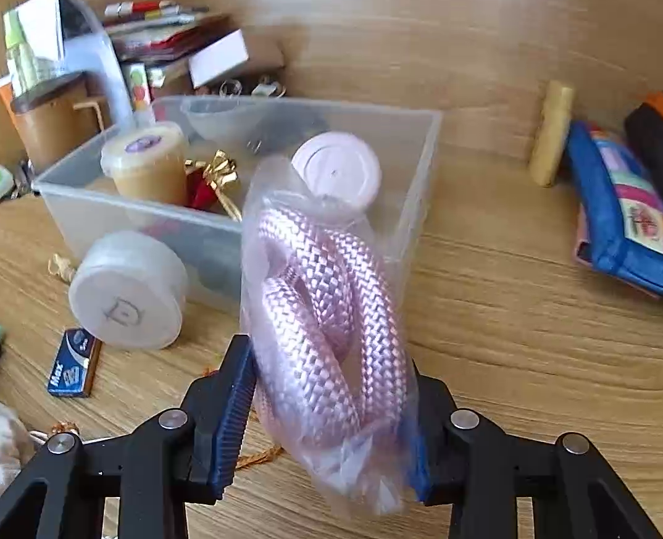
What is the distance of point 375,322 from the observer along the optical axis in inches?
3.52

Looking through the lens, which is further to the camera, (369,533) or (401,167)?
(401,167)

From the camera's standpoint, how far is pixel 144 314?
178 millimetres

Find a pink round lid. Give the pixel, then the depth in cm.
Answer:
[337, 165], 23.7 cm

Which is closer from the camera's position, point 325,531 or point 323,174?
point 325,531

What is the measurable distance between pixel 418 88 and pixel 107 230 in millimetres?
311

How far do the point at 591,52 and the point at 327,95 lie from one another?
11.16 inches

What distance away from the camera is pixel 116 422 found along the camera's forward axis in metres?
0.165

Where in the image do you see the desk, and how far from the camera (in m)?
(537,338), 0.202 m

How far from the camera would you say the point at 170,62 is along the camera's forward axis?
314 mm

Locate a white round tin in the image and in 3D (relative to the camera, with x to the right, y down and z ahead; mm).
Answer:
(127, 291), at (-100, 12, 168)

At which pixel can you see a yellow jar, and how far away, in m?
(145, 168), 0.232 m

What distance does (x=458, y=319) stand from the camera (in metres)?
0.215

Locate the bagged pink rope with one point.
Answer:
[328,313]

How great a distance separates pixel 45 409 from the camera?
163 millimetres

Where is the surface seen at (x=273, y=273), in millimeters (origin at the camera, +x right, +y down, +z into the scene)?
(-16, 1, 103)

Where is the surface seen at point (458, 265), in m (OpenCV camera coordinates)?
(0.086, -0.002, 0.248)

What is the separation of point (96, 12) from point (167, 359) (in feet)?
1.678

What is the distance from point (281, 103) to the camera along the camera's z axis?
276 millimetres

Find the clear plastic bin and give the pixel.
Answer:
(420, 165)

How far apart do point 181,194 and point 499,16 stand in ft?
1.056

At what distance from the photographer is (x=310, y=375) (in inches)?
3.11

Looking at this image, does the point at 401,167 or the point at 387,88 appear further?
the point at 387,88
